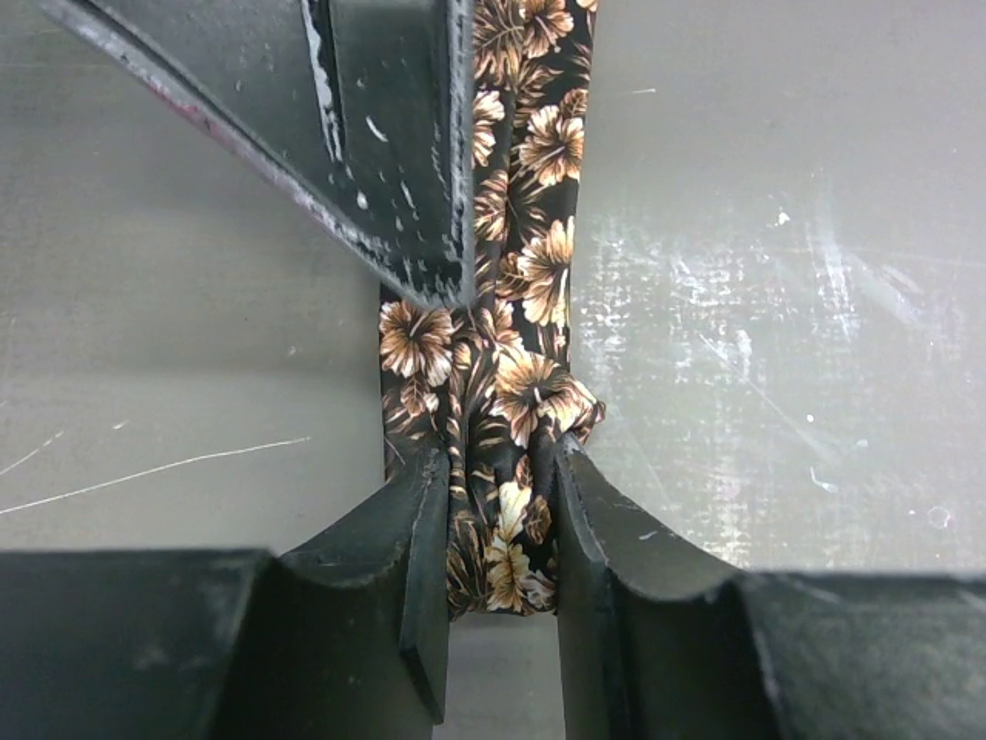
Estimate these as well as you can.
Determine the left-right offset of the fabric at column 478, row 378 from the fingertips. [centimeters]
Answer: left: 0.7 centimeters
How far ahead of the fingertips, along the gripper's axis, is the fabric (centimeters)?
Answer: 1.1 centimeters
